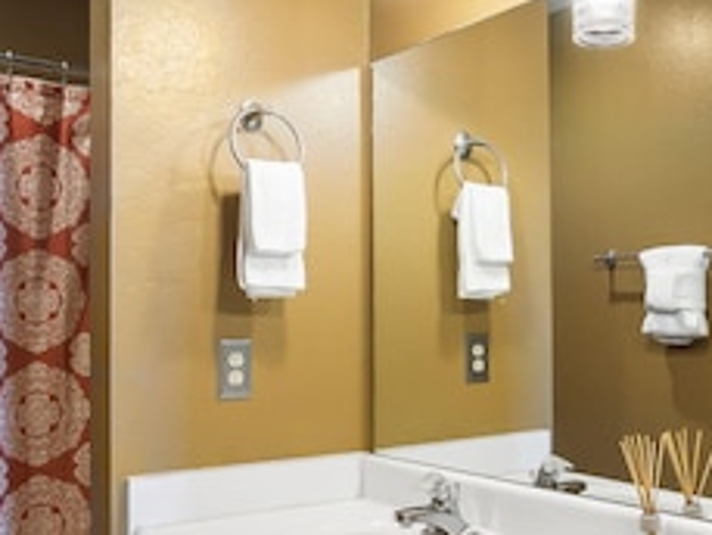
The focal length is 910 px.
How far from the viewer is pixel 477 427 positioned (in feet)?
6.23

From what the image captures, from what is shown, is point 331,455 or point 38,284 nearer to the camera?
point 331,455

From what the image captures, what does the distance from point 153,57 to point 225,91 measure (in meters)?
0.16

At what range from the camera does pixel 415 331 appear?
2.09 metres

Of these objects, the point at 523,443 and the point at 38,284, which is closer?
the point at 523,443

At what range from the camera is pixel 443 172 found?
2029 mm

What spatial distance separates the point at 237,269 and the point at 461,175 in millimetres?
513

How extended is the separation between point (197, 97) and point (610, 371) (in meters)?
1.03

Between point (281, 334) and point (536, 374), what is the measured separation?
23.9 inches

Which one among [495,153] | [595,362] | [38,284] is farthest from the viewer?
[38,284]

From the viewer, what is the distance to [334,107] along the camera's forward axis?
219 centimetres

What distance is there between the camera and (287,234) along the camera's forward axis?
1.93 m

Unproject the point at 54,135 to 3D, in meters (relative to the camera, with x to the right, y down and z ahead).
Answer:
(-0.84, -0.37, 2.83)

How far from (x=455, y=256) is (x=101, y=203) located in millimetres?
735

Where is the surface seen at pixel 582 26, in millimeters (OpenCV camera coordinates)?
(424, -440, 1674)

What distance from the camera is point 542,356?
68.8 inches

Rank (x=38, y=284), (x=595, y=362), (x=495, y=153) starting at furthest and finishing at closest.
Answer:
(x=38, y=284) → (x=495, y=153) → (x=595, y=362)

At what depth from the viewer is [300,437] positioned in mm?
2076

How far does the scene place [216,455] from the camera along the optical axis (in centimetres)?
198

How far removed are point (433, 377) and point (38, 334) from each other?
130 centimetres

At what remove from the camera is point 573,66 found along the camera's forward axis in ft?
5.57

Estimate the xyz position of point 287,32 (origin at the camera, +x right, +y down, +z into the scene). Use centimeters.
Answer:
(-14, -52, 213)

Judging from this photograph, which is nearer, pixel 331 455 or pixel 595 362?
pixel 595 362
